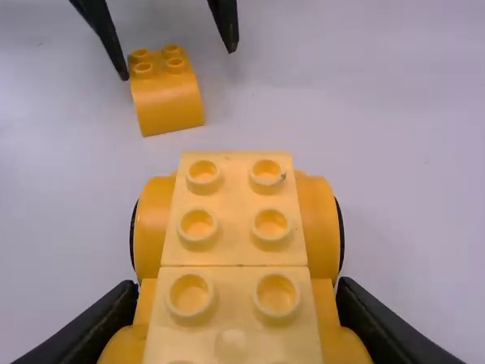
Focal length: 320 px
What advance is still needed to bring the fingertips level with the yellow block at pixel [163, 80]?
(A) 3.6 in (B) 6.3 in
(A)

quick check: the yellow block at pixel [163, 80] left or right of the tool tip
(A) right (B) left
(B)

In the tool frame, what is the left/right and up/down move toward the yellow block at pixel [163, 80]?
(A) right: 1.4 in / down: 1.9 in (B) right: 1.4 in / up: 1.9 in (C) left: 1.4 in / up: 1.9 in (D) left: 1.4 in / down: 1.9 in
(C)

